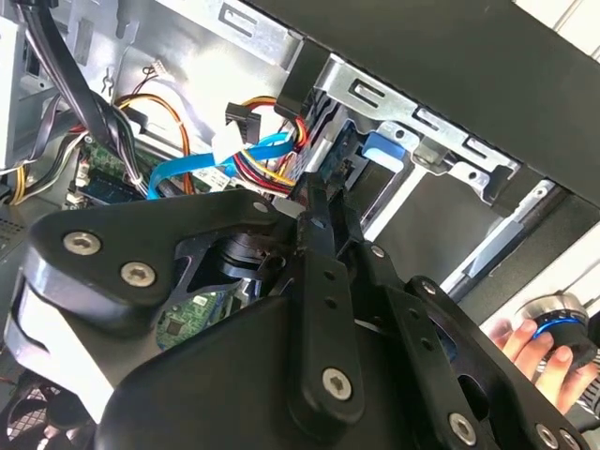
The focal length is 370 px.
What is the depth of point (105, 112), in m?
0.20
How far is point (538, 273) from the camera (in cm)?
15.5
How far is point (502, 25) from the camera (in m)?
0.11
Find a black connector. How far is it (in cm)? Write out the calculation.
Position in the image: (240, 114)
Opposite edges: (226, 122), (260, 125)
Size in the image = √((260 − 226)² + (125 − 122)²) = 34 px
Physical size ≈ 1.5 cm
Distance = focal length × physical size / size in the image = 370 × 1.5 / 34 = 16.3 cm
